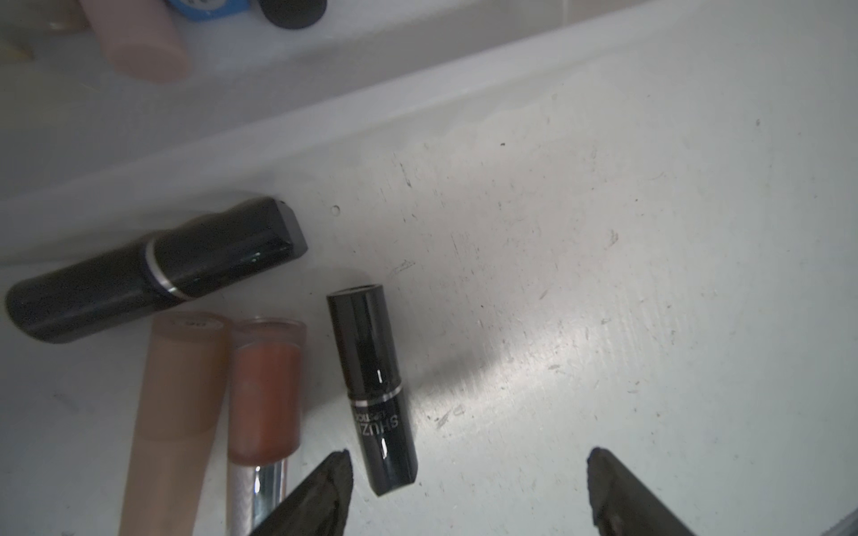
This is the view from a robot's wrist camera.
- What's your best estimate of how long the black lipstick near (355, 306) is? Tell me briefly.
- Around 7.6 centimetres long.
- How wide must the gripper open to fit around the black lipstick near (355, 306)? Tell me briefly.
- Roughly 2.0 centimetres.
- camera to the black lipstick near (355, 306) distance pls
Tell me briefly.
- Looks like 10.6 centimetres.
